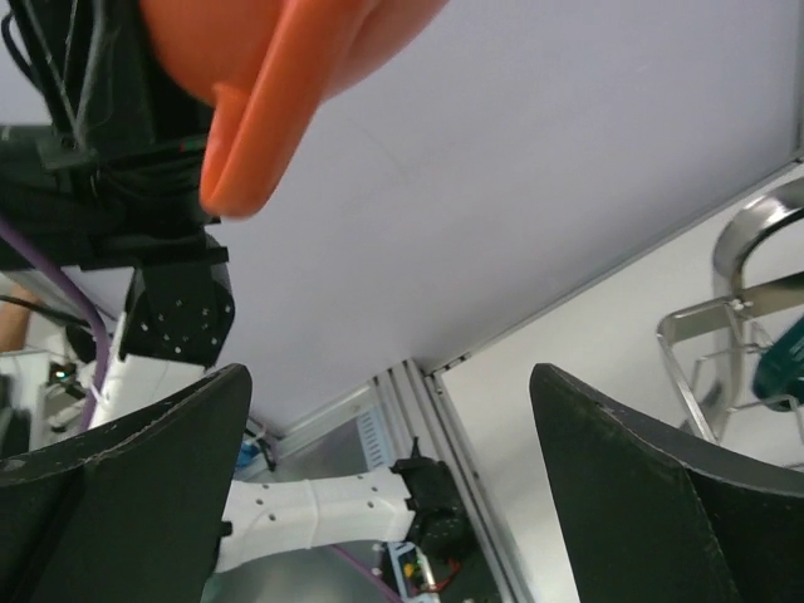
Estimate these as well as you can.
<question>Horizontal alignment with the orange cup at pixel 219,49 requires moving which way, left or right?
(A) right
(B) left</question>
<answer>B</answer>
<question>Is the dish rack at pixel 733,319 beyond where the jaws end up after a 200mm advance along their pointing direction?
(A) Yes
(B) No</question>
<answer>B</answer>
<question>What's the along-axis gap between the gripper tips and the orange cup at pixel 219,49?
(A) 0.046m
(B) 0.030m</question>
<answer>A</answer>
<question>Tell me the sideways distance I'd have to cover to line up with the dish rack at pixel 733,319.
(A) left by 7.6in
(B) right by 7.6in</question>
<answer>B</answer>
